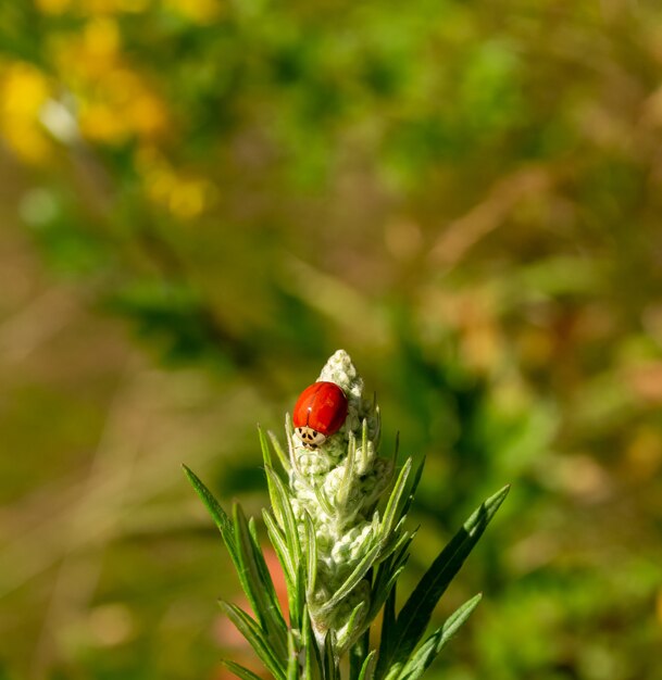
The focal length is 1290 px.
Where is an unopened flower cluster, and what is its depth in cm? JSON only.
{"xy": [340, 502], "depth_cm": 12.2}
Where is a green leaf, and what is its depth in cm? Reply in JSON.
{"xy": [437, 584], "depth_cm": 13.1}
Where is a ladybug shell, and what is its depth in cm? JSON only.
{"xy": [321, 408], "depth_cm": 12.1}
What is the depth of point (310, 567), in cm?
12.3
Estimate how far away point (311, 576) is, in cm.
12.3
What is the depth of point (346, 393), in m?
0.12
